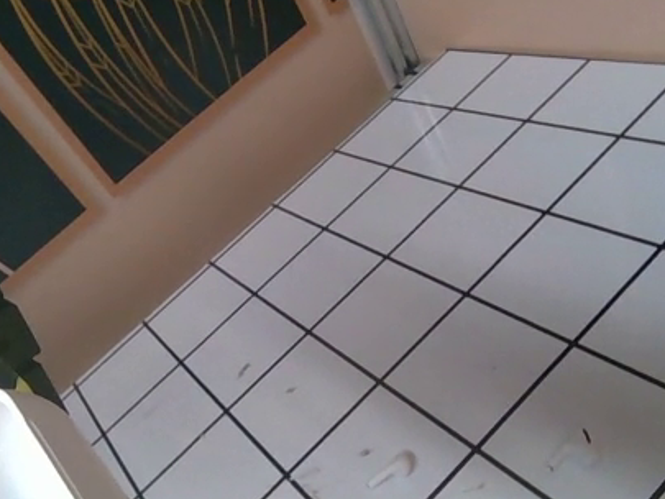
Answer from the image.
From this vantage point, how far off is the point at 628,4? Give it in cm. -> Maybe 62.2 centimeters.
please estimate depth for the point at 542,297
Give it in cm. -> 49.1 centimeters or so.
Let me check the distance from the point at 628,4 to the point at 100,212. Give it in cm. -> Looks like 56.6 centimeters.
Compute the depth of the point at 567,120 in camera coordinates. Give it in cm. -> Looks like 63.3 centimeters.
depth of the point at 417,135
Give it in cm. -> Its depth is about 73.3 centimeters.
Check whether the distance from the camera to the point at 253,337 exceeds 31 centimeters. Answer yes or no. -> Yes.
